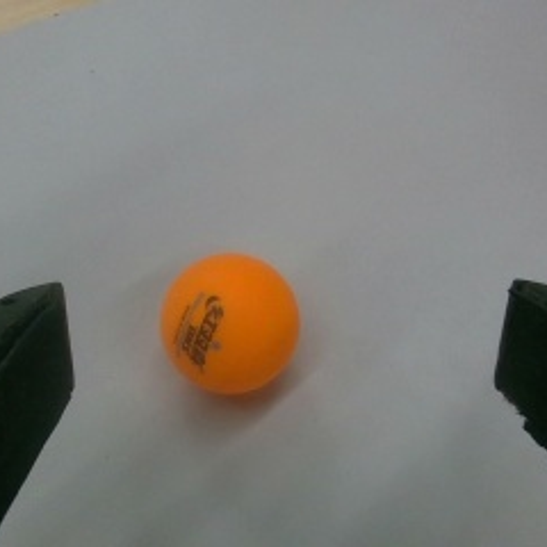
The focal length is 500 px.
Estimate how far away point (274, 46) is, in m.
0.245
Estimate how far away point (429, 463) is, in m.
0.147
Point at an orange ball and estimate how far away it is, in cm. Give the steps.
Pixel: (229, 313)
Endpoints: (181, 274), (279, 372)
Size in pixels = √((279 - 181)² + (372 - 274)²) = 139 px
Actual size ≈ 3.8 cm
Depth = focal length × actual size / size in pixels = 500 × 3.8 / 139 = 13.7 cm
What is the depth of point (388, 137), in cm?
21.8
